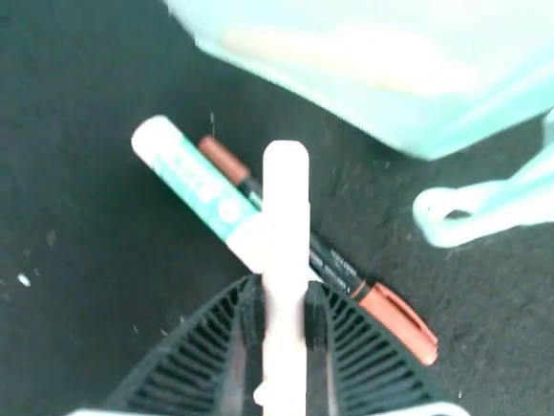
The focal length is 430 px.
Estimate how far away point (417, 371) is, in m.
0.093
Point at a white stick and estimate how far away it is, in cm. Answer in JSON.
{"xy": [285, 158], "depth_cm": 12.5}
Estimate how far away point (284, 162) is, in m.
0.125
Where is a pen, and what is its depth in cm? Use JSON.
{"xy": [376, 298], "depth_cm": 20.3}
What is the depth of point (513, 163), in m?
0.230
